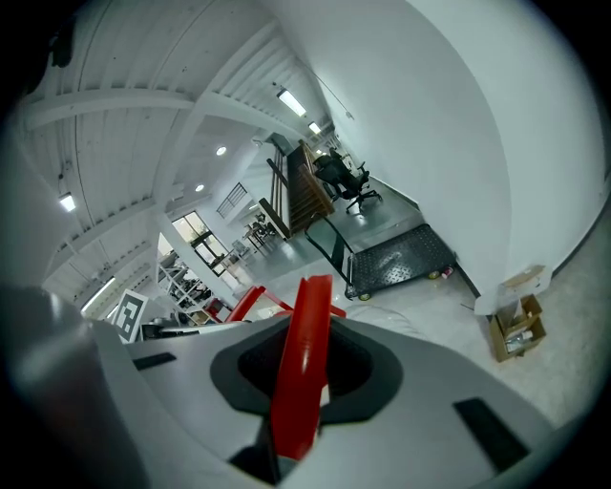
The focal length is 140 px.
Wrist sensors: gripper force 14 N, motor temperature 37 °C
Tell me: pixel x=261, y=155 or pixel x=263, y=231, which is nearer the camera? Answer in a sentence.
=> For pixel x=261, y=155 versus pixel x=263, y=231, closer to the camera is pixel x=261, y=155.
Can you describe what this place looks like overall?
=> It's a bright indoor workspace with white walls and a white beamed ceiling, seen through a strongly curved wide-angle lens. A flat black trolley and an opened cardboard box sit on the floor, with an office chair and a staircase farther back. A red object stands out in the foreground against a pale grey surface.
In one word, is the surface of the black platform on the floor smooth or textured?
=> Textured
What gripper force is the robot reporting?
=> 14 N
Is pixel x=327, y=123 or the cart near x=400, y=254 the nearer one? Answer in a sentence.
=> In the comparison between pixel x=327, y=123 and the cart near x=400, y=254, the closer to the camera is the cart near x=400, y=254.
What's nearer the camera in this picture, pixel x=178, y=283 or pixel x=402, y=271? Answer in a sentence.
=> Of pixel x=178, y=283 and pixel x=402, y=271, the lower depth value goes to pixel x=402, y=271.
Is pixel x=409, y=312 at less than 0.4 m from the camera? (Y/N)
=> N
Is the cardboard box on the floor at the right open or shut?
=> It's open.
